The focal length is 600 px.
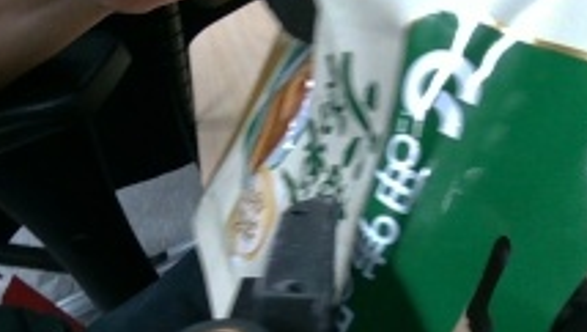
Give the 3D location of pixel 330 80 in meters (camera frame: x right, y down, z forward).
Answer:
(0.009, -0.020, 0.144)

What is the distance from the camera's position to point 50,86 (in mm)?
396

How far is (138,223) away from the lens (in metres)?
1.50

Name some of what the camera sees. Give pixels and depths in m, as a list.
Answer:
- packet (478,105): 0.106 m

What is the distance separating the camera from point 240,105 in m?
0.39

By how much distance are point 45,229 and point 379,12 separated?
1.270ft

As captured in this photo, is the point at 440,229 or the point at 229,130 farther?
the point at 229,130

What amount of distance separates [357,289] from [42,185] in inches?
14.44

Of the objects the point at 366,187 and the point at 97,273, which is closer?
the point at 366,187

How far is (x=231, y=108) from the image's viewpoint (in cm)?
39.1

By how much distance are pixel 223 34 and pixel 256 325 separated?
1.423 feet

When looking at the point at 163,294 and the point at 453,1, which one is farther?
the point at 163,294

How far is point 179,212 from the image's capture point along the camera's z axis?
4.801 ft

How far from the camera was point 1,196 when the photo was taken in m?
0.43

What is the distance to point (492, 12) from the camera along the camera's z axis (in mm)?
107

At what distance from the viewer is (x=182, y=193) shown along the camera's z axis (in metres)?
1.51

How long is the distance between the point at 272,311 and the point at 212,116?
328mm

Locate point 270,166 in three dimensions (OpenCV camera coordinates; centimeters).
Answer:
(-0.6, 0.0, 17.0)
